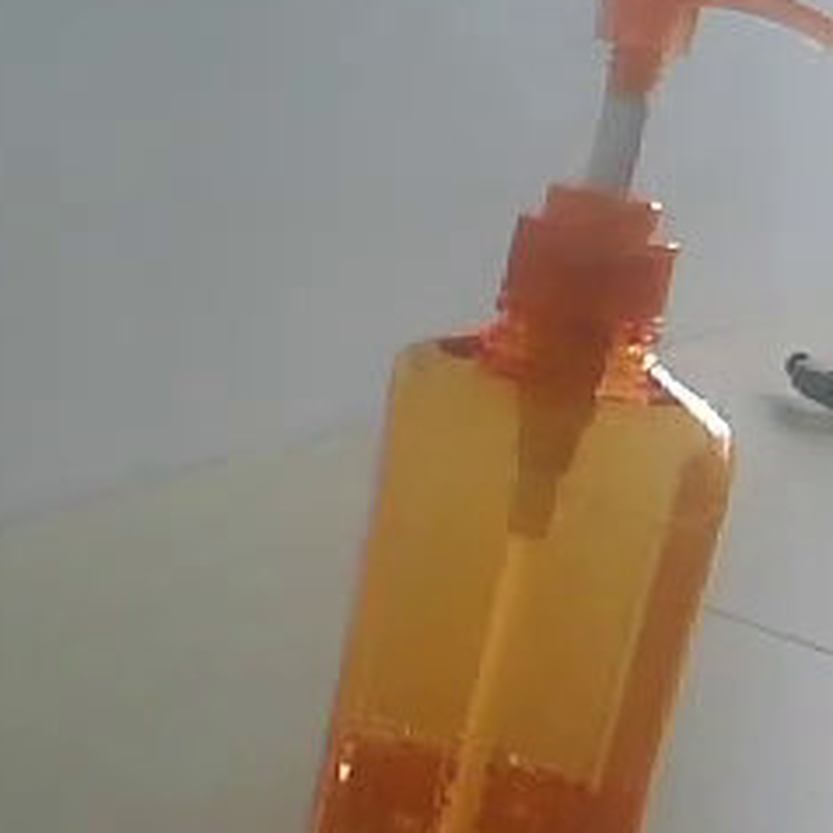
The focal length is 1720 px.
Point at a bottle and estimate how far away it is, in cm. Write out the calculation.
Pixel: (554, 474)
Edges: (382, 469), (713, 559)
Size in the image = sqrt((713 - 382)**2 + (559 - 469)**2) = 343 px
Real size ~ 7.3 cm
Depth = focal length * real size / size in the image = 1720 * 7.3 / 343 = 36.6 cm
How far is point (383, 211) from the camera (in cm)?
94.5
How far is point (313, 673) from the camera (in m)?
0.686
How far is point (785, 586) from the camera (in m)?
0.869
